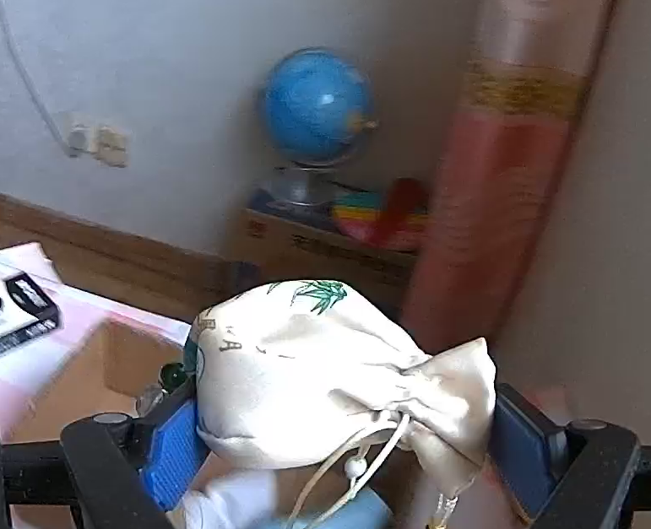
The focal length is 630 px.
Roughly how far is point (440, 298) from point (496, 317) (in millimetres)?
96

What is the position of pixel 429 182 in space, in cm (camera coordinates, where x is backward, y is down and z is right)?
(-126.9, -16.7, 21.2)

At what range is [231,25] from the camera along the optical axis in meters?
1.194

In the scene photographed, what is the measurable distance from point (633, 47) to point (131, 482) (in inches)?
26.75

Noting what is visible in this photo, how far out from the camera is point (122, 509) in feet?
0.232

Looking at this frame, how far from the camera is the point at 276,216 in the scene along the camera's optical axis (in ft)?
3.639

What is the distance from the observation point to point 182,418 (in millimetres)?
116

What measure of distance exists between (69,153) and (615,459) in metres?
1.519

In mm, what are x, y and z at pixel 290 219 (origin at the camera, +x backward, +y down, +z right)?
(-1111, -79, -61)

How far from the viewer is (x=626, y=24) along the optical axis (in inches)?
25.04

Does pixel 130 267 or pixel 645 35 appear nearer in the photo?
pixel 645 35

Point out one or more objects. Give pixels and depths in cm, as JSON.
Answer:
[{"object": "cardboard box", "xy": [94, 385], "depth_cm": 40.8}, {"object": "cream drawstring pouch", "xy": [323, 376], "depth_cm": 12.4}]

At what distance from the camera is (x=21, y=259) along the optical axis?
0.593 metres

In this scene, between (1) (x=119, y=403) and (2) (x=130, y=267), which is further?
(2) (x=130, y=267)

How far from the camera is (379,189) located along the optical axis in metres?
1.265

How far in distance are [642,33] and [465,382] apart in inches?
23.60

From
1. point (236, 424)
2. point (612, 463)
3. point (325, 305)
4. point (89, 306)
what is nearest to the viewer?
point (612, 463)

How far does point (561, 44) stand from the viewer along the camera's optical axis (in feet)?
2.329
